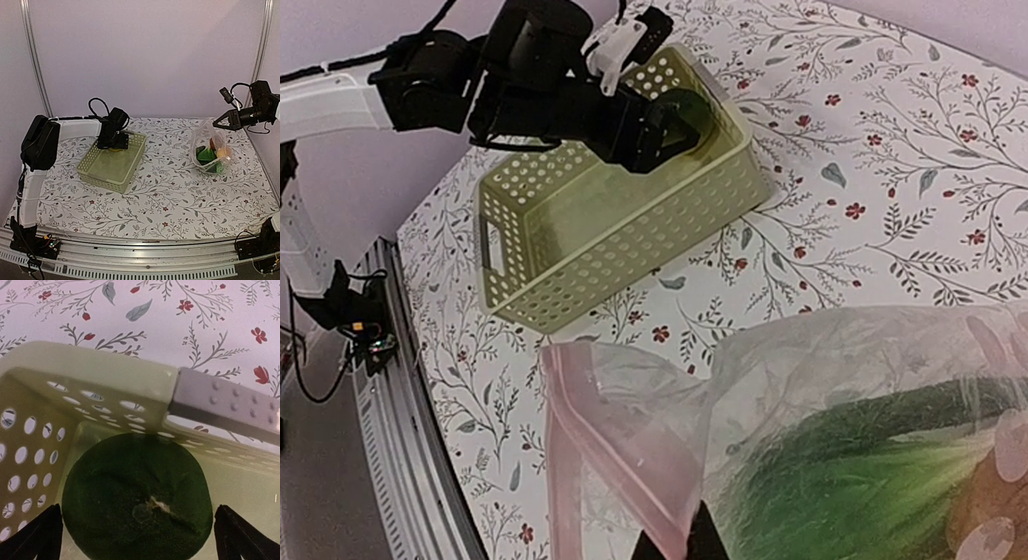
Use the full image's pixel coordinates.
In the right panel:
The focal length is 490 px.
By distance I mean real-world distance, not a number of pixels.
Measure the point at (353, 405) to the point at (987, 256), straight line. Reply in plain English. I'd say 81.8 cm.
how far away is the bag near (901, 358) from the camera in this shot
Reply in plain English. The camera is 30.9 cm from the bag near (901, 358).
Say whether the point at (696, 328) sits closer to the lens than the cucumber near (886, 414) does. Return a boolean. false
Of the point at (987, 256) and the point at (416, 411), is the latter farther from the camera? Return a boolean. true
Can you tell if the point at (990, 356) is more than 10 cm away from the camera? Return a boolean. true
Which object, the point at (402, 214) or the point at (1001, 131), has more distance to the camera? Reply in plain English. My answer is the point at (402, 214).
